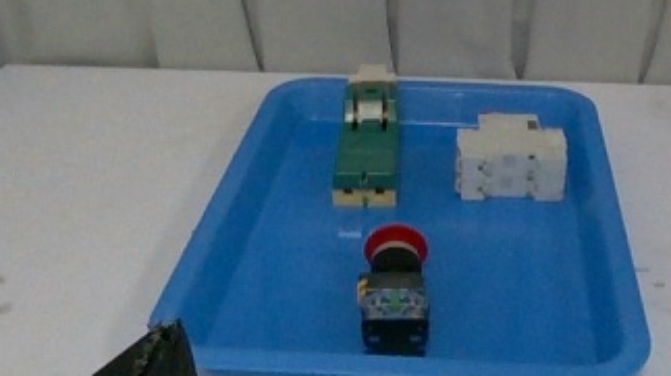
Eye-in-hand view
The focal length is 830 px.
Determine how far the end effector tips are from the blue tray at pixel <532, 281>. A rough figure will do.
43 cm.

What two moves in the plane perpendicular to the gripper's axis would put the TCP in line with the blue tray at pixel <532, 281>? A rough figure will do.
Right by 5 cm, then down by 26 cm.

